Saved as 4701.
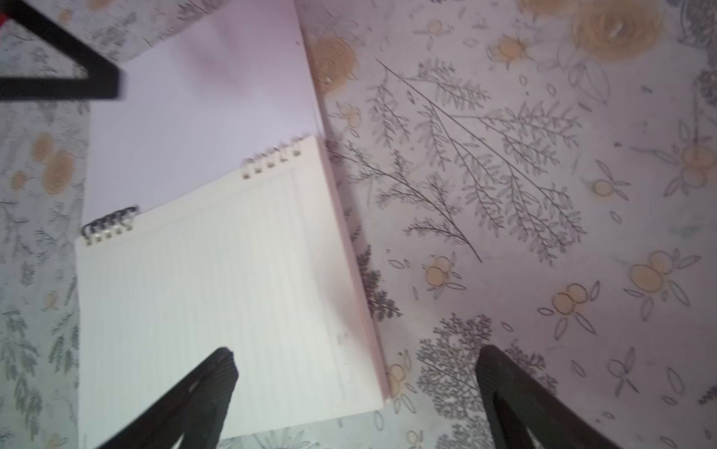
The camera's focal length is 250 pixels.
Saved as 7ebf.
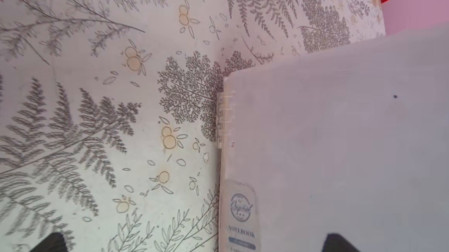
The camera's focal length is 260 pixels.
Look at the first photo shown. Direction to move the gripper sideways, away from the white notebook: right.
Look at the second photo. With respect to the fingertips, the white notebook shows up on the right side of the frame.
